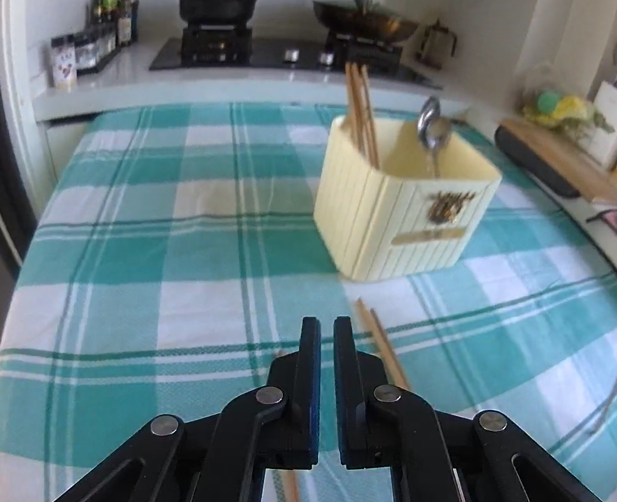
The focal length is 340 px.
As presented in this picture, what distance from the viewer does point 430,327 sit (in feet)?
1.034

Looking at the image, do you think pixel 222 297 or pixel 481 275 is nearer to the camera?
pixel 222 297

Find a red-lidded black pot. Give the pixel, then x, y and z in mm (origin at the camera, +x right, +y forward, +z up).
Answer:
(219, 0), at (-223, 638, 600)

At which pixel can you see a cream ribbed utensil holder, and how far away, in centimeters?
(403, 206), 28.0 centimeters

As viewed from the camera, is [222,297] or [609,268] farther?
[609,268]

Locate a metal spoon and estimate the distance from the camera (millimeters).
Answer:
(431, 129), 362 millimeters

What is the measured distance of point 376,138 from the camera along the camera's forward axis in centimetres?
35.9

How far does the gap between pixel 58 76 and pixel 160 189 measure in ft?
1.458

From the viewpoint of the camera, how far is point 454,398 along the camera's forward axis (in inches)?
10.25

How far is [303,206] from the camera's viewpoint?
1.390 feet

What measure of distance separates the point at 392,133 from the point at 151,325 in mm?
322

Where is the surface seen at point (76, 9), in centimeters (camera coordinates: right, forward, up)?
(-63.0, 56.7, 62.9)

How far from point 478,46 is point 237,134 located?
94.5 centimetres

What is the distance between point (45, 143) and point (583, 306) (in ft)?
3.342

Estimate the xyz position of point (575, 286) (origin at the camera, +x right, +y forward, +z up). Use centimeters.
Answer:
(39.9, 39.3, -5.7)

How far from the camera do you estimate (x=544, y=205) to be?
553mm

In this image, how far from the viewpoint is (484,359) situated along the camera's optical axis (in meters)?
0.293

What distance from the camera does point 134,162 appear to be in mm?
444

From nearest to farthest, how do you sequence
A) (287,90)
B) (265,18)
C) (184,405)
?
(184,405)
(287,90)
(265,18)

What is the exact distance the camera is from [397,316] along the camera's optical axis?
32.0 centimetres

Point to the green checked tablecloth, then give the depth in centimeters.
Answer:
[172,262], 32.4 centimeters
